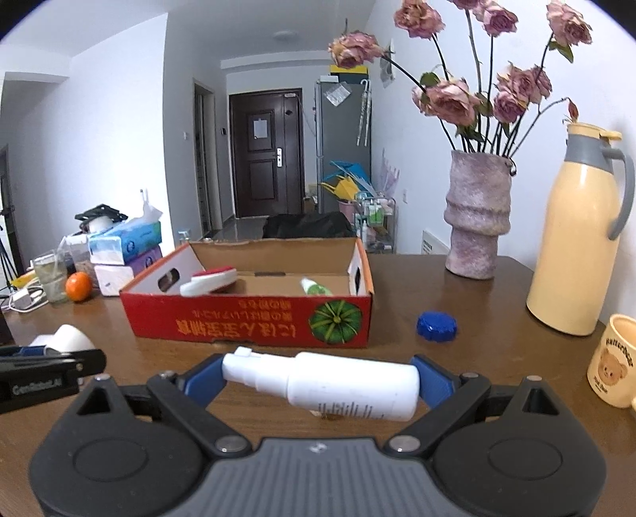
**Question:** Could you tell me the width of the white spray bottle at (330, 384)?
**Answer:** Around 2.5 cm

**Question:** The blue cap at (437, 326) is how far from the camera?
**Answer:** Around 35.4 cm

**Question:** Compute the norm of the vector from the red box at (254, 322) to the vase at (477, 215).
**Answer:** Around 41.9 cm

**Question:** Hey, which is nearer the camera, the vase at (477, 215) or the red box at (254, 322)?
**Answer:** The red box

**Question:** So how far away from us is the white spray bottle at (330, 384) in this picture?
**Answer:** Around 11.5 cm

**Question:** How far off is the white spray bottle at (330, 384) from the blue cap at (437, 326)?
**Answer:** Around 28.0 cm

